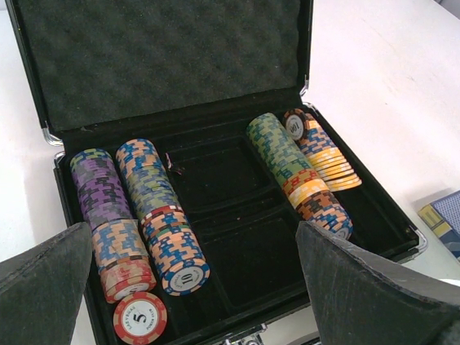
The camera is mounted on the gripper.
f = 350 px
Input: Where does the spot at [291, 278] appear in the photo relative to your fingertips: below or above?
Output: below
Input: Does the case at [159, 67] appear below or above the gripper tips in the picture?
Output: above
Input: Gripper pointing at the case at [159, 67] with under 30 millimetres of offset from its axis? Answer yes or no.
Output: no
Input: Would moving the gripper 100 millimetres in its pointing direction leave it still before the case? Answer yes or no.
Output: yes
